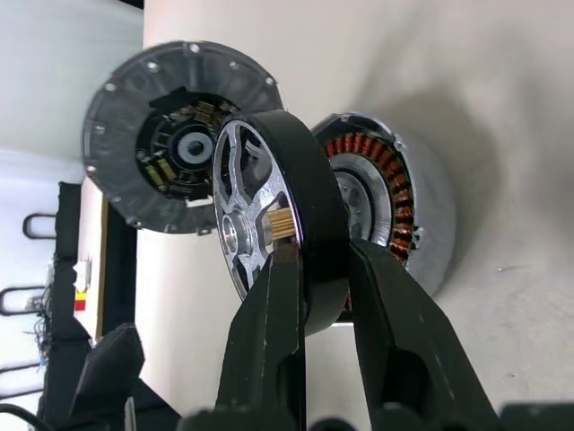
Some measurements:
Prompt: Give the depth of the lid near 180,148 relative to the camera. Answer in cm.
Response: Roughly 14.7 cm

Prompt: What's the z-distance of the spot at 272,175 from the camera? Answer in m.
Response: Roughly 0.115 m

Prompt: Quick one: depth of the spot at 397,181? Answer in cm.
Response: Roughly 13.4 cm

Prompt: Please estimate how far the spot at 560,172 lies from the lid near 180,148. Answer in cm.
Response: Roughly 14.0 cm

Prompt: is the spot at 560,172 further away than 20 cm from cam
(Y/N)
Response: N

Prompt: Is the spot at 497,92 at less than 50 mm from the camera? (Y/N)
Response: N

